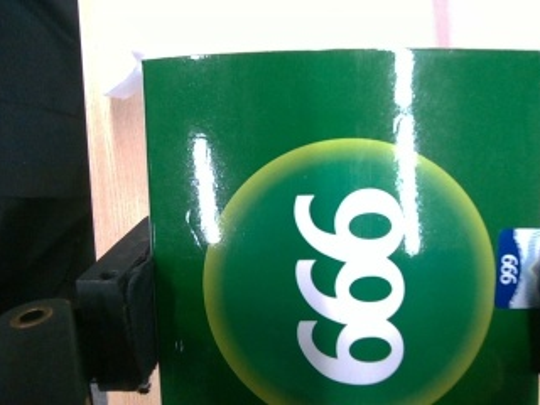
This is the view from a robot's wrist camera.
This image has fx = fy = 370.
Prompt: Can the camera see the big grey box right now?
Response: no

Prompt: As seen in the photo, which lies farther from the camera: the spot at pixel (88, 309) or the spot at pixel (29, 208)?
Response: The spot at pixel (29, 208) sits farther back.

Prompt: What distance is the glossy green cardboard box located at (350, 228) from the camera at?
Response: It's about 0.067m away.

